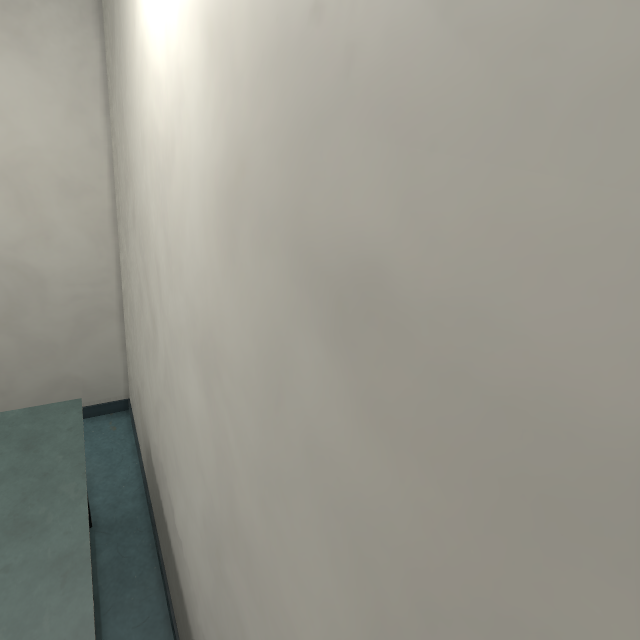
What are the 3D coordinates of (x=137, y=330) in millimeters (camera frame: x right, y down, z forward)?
(-859, 49, 1758)

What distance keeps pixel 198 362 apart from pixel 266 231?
0.44 metres

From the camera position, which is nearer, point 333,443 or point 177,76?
point 333,443

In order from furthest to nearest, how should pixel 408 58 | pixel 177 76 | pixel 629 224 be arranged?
pixel 177 76
pixel 408 58
pixel 629 224

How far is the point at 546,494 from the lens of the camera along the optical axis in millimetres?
182

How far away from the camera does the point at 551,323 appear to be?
0.564 ft

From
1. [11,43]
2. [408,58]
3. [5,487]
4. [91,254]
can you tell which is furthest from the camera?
[91,254]

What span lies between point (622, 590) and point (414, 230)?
0.657ft

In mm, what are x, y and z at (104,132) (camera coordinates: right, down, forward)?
(-1094, -952, 1897)

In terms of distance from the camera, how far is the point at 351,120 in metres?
0.28

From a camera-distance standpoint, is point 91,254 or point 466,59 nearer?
point 466,59

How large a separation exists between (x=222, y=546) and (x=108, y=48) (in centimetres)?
200.5

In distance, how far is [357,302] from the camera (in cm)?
29.5

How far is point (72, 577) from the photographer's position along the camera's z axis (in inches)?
41.53

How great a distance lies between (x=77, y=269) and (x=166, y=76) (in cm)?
174.3

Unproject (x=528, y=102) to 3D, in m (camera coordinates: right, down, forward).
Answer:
(0.095, -0.100, 0.171)

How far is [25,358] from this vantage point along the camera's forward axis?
2213 mm

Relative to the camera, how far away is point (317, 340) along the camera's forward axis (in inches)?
13.90

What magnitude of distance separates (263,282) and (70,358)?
243.4 centimetres

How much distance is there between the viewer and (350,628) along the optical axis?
353 millimetres

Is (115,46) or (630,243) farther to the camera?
(115,46)

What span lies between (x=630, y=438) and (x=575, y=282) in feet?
0.22

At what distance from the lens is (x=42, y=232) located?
1.96 meters
